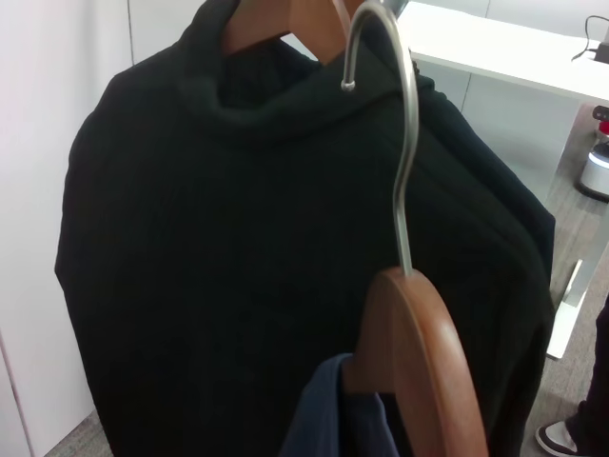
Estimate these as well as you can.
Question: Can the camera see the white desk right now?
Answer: yes

